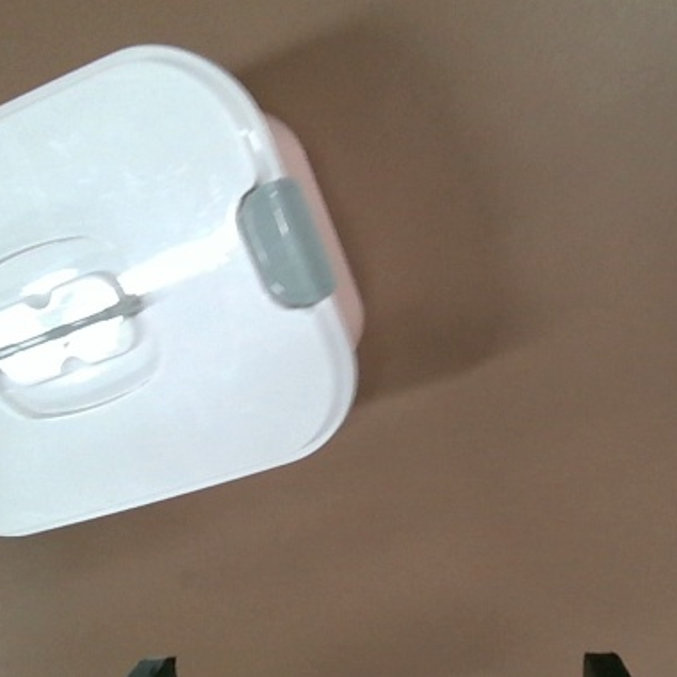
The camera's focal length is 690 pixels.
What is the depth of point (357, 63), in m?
0.474
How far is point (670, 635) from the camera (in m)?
0.600
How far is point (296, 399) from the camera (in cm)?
41.0
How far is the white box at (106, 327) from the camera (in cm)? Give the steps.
Real size ≈ 24.2 cm
Edge pixels: (18, 101), (172, 495)
Size in the image = √((172 − 18)² + (495 − 101)²) = 423 px
Distance from the camera = focal length × real size ÷ size in the image = 690 × 24.2 ÷ 423 = 39.5 cm
